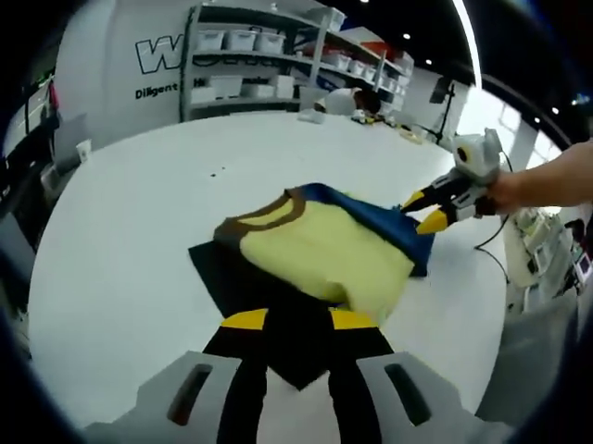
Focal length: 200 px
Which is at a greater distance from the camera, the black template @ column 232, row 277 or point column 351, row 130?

Point column 351, row 130

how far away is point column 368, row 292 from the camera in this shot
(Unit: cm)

~18.3 centimetres

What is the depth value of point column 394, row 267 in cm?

~22.7 centimetres

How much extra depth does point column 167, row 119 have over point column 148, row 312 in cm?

~156.5 centimetres

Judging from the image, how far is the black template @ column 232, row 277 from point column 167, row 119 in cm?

~248.5 centimetres

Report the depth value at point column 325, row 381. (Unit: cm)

~13.2 centimetres

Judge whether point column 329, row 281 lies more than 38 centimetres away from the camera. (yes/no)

No

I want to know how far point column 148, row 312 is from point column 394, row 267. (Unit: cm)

~29.4 centimetres

